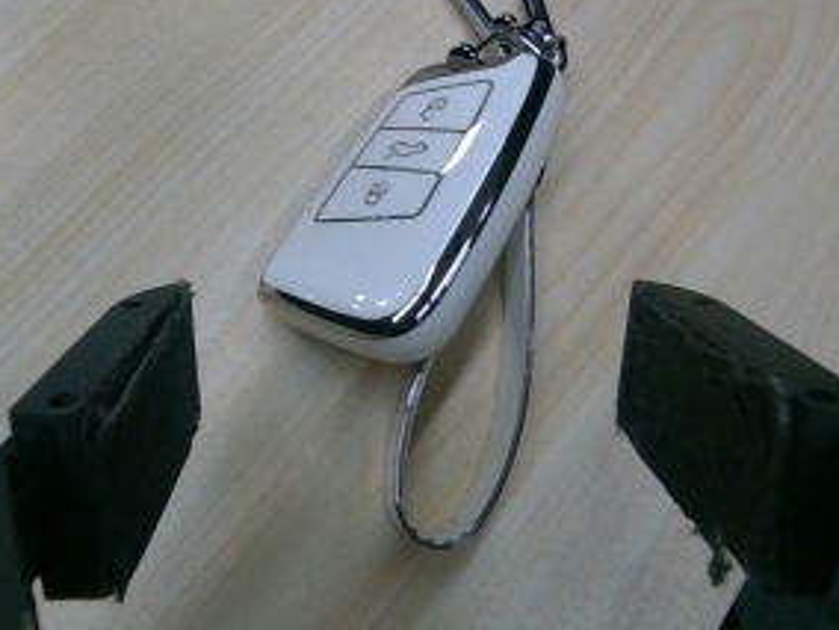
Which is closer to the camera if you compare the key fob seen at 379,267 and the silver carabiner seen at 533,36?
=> the key fob
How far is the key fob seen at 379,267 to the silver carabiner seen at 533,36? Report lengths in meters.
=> about 0.078 meters
